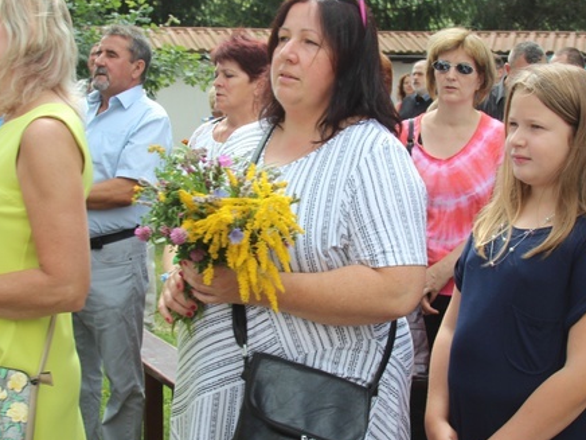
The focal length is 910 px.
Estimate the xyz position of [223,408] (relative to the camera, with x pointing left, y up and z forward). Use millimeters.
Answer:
(185, -501, 2443)

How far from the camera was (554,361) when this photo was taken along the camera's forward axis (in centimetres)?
252

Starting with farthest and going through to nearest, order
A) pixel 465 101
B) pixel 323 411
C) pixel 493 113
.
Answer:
pixel 493 113
pixel 465 101
pixel 323 411

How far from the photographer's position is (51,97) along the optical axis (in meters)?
2.64

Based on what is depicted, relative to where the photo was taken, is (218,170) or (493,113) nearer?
(218,170)

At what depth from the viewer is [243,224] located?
219 centimetres

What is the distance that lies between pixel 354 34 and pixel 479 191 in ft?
5.69

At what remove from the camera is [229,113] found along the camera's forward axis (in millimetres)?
4748

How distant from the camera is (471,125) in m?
4.30

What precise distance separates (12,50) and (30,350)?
2.83ft

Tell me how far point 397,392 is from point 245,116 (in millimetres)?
2477

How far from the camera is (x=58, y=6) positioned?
272cm

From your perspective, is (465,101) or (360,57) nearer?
(360,57)

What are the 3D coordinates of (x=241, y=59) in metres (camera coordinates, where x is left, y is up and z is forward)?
(0.27, 0.83, 4.70)

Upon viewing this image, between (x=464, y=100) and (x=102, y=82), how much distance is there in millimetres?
1847

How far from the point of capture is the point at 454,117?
14.1ft

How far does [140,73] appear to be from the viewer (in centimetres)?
481

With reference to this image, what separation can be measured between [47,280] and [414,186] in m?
1.03

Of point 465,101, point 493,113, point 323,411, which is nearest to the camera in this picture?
point 323,411

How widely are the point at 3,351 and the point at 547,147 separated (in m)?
1.65

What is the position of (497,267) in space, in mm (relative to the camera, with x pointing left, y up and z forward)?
(-585, -134, 2614)

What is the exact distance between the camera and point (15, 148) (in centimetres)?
249

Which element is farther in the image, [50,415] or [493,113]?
[493,113]
